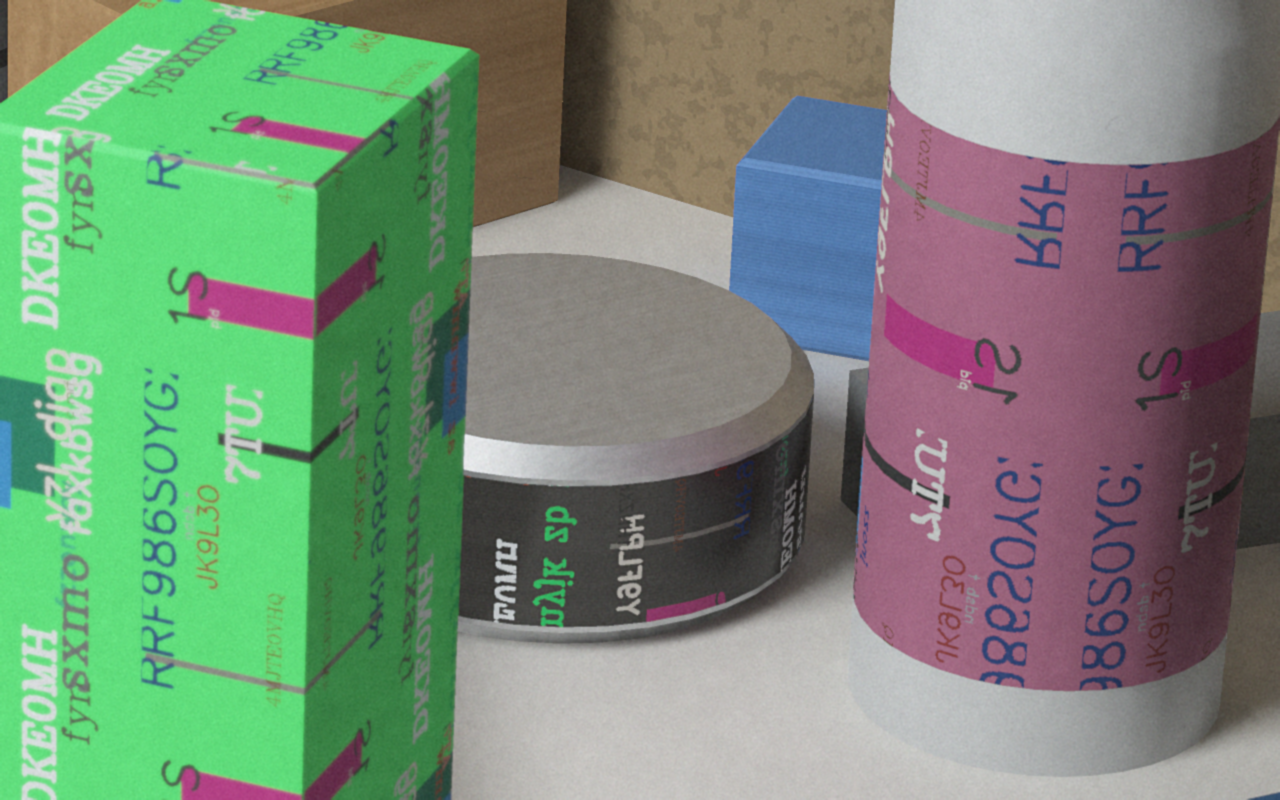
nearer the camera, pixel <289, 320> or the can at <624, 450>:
pixel <289, 320>
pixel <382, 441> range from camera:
61.6 cm
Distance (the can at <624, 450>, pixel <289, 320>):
29.1 cm
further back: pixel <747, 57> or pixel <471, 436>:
pixel <747, 57>
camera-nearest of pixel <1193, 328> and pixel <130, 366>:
pixel <130, 366>
